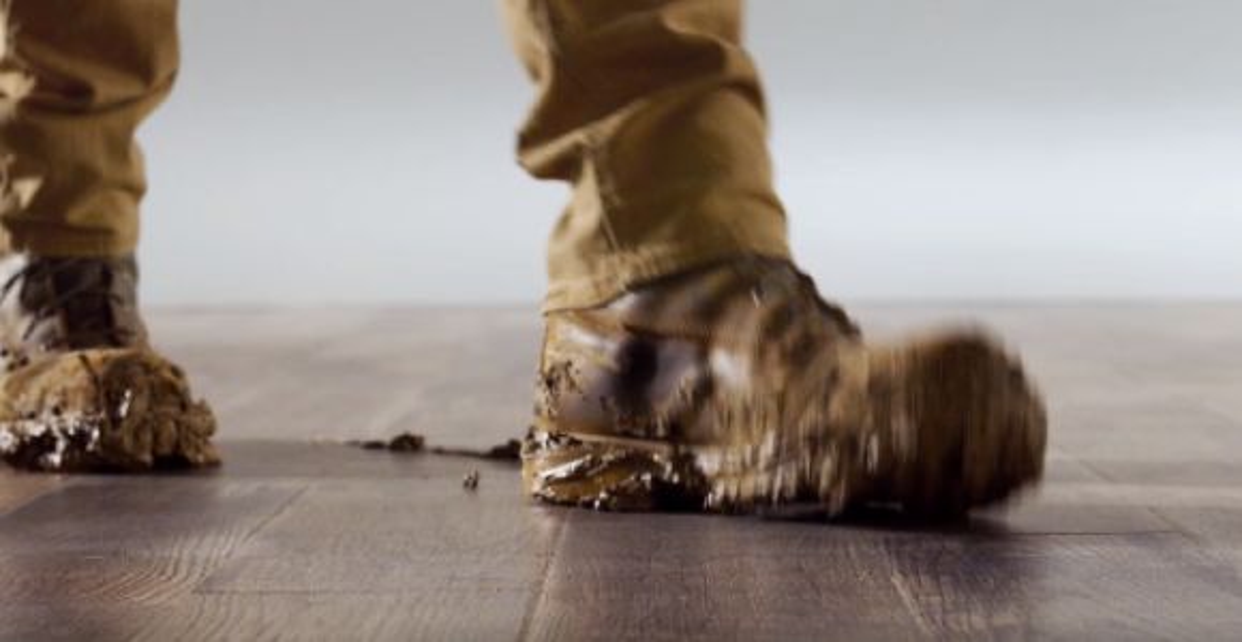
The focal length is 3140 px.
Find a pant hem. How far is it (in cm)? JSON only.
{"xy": [643, 272], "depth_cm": 184.6}
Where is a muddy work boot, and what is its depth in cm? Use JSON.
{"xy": [771, 405], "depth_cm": 176.1}
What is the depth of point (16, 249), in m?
2.204
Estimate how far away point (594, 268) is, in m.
1.872
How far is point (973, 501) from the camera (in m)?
1.757
